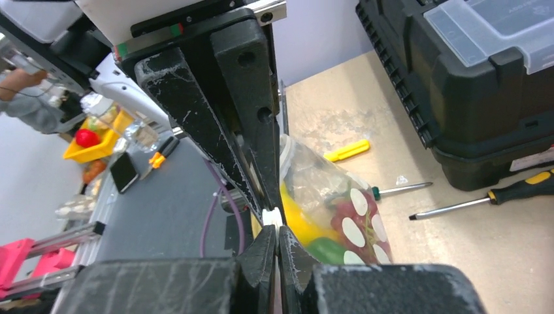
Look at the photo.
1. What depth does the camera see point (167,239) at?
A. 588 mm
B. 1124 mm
A
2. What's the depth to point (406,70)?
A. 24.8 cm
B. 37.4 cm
B
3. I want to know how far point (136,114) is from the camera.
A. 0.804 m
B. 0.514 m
A
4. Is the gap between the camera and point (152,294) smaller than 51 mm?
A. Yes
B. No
A
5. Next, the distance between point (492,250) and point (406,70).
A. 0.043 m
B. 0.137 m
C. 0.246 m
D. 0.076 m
C
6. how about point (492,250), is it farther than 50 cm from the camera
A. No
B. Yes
A
